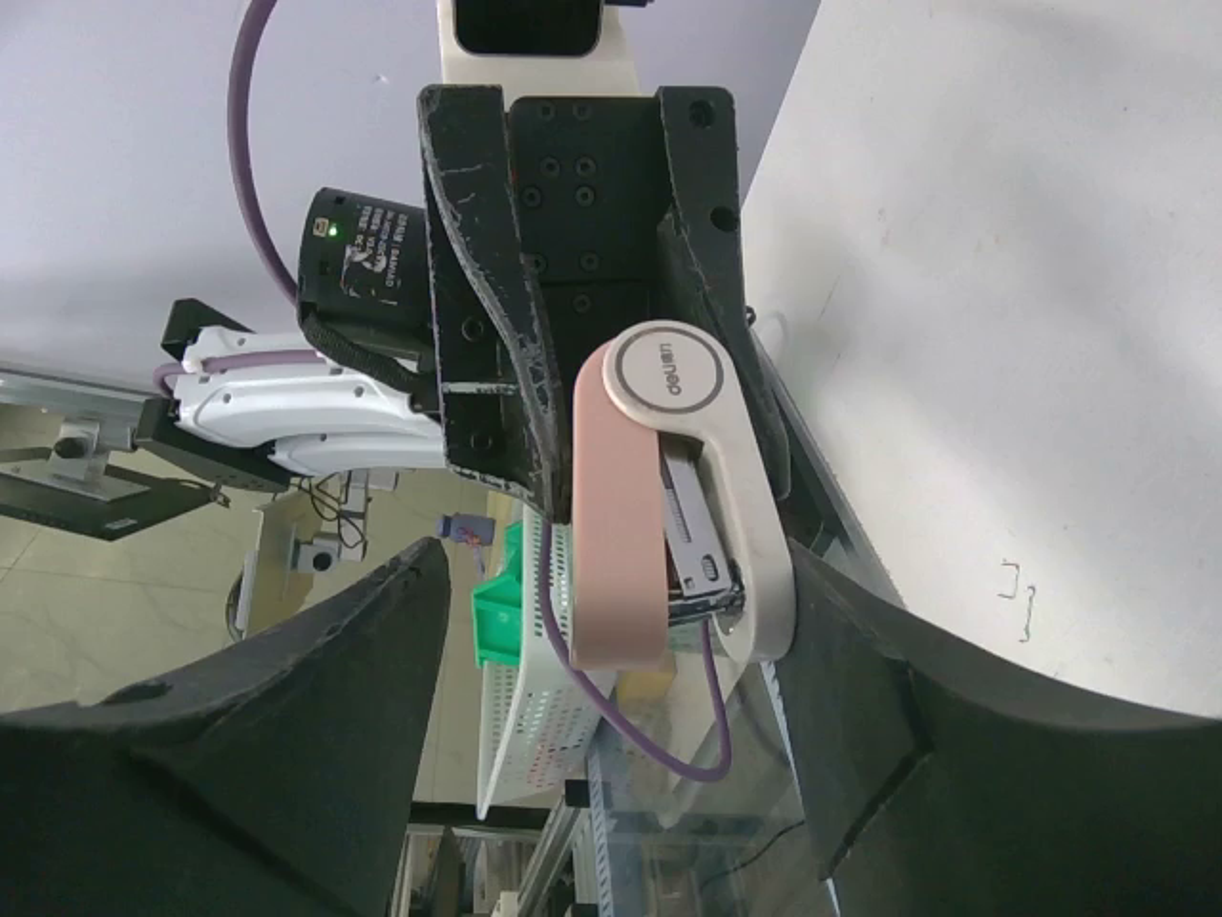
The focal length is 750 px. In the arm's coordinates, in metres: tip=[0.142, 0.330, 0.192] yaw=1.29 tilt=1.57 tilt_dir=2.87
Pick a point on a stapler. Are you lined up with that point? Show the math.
Stapler: pixel (676, 524)
Going straight down, the gripper lands: right of the image
Gap right in the image ≈ 0.023 m, after correcting for the viewing angle (in raw pixels, the point is left of the landing spot)
Gap up in the image ≈ -0.007 m
Image right, in the arm's axes = (cos(yaw), sin(yaw)) = (cos(1.29), sin(1.29)) = (0.277, 0.961)
Image up, in the arm's axes = (-sin(yaw), cos(yaw)) = (-0.961, 0.277)
Move = gap right × image right + gap up × image up = 0.023 × (0.277, 0.961) + (-0.007) × (-0.961, 0.277) = (0.013, 0.020) m
Target = tip + move = (0.142, 0.330) + (0.013, 0.020) = (0.155, 0.350) m
Length of the move = √(0.013² + 0.020²) = 0.024 m
Lined up (within 0.02 m)? 0.024 ≥ 0.02, so no
